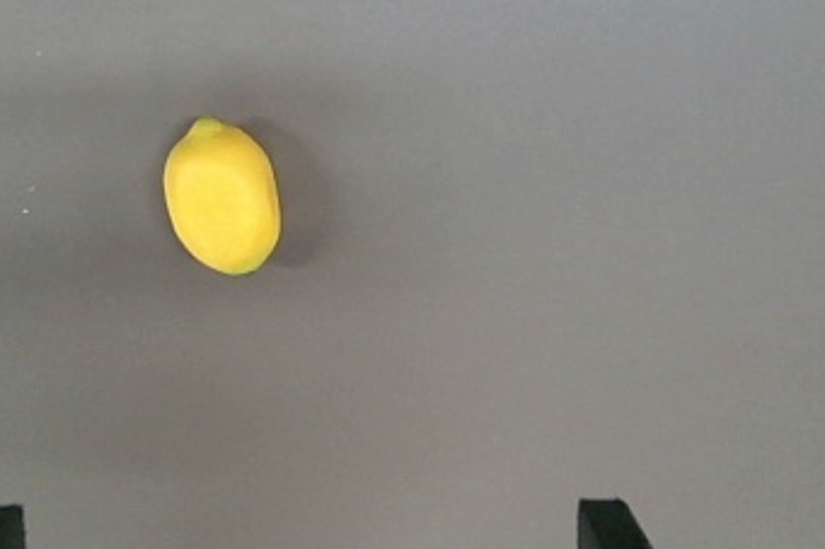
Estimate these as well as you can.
The left-right offset of the lemon with respect to the end effector is 6 cm to the left.
The axial distance from the jaws to the lemon is 35 cm.
